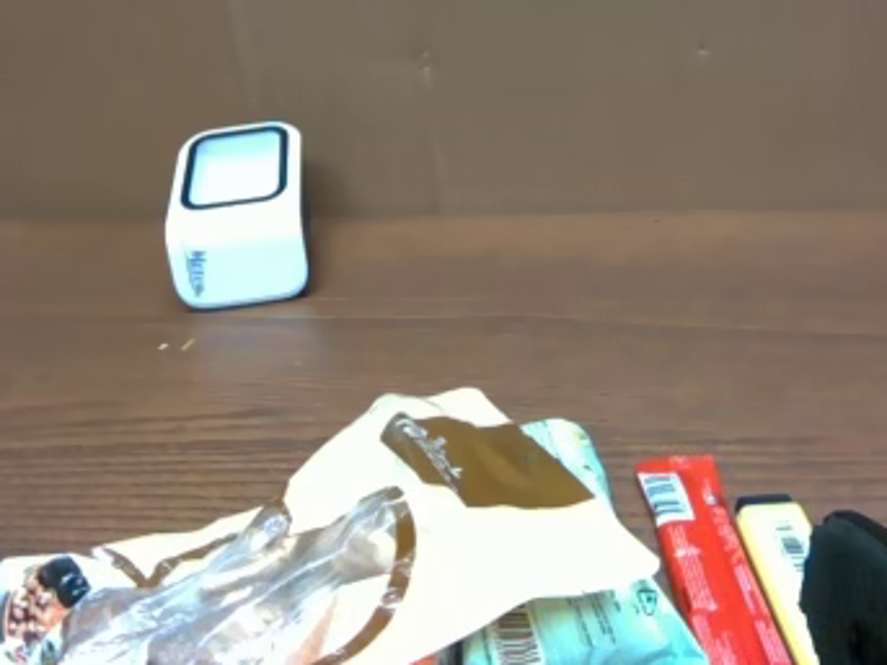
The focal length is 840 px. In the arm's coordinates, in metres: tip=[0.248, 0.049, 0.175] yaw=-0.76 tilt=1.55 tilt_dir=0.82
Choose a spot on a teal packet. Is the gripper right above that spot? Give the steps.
Teal packet: at (596, 650)
Where the gripper would land: below the image
Error right in the image ≈ 0.039 m
Error up in the image ≈ 0.114 m
Image right, in the arm's axes = (cos(yaw), sin(yaw)) = (cos(-0.76), sin(-0.76)) = (0.725, -0.689)
Image up, in the arm's axes = (-sin(yaw), cos(yaw)) = (0.689, 0.725)
Move = error right × image right + error up × image up = 0.039 × (0.725, -0.689) + 0.114 × (0.689, 0.725) = (0.107, 0.056) m
New position = tip + move = (0.248, 0.049) + (0.107, 0.056) = (0.355, 0.105) m
Distance to move = √(0.107² + 0.056²) = 0.121 m
Lined up (within 0.02 m)? 0.121 ≥ 0.02, so no
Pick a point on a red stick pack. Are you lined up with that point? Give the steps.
Red stick pack: at (720, 604)
Where the gripper would land: below the image
Error right in the image ≈ 0.086 m
Error up in the image ≈ 0.137 m
Image right, in the arm's axes = (cos(yaw), sin(yaw)) = (cos(-0.76), sin(-0.76)) = (0.725, -0.689)
Image up, in the arm's axes = (-sin(yaw), cos(yaw)) = (0.689, 0.725)
Move = error right × image right + error up × image up = 0.086 × (0.725, -0.689) + 0.137 × (0.689, 0.725) = (0.157, 0.040) m
New position = tip + move = (0.248, 0.049) + (0.157, 0.040) = (0.405, 0.089) m
Distance to move = √(0.157² + 0.040²) = 0.162 m
Lined up (within 0.02 m)? 0.162 ≥ 0.02, so no
